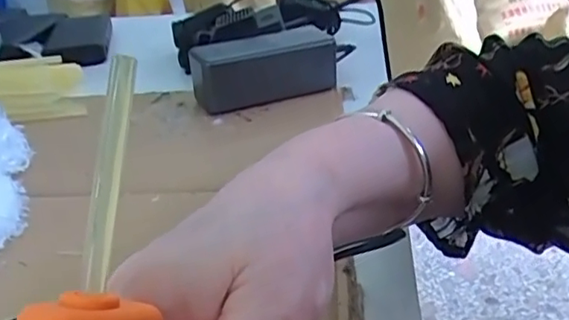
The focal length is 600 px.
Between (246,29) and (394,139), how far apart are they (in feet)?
1.170

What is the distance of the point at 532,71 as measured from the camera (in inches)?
12.38

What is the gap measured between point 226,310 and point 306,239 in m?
0.038

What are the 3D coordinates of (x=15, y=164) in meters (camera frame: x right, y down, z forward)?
(-0.212, 0.003, 0.471)

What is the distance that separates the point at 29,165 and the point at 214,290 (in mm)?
348

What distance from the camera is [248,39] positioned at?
57.5cm

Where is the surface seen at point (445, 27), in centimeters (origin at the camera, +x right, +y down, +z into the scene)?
(69.0, -56.9, 256.1)

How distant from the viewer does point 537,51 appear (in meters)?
0.322

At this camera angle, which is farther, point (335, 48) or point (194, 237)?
point (335, 48)

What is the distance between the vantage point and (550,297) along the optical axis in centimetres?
142.0

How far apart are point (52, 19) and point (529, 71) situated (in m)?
0.815

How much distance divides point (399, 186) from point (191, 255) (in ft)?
0.385

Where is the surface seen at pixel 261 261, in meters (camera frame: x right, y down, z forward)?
(-0.007, 0.031, 0.183)

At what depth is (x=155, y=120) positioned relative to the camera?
542 mm

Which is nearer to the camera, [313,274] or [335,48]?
[313,274]

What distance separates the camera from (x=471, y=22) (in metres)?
2.534

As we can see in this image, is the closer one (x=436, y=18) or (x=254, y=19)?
(x=254, y=19)

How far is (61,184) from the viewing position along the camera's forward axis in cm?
44.4

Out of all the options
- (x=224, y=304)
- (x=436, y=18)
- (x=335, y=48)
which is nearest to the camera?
(x=224, y=304)

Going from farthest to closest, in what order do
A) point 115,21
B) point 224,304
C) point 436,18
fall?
point 436,18
point 115,21
point 224,304

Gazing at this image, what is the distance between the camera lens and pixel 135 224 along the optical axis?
1.491 ft

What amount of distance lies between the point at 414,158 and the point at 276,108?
11.26 inches

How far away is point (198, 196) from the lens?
0.431 m
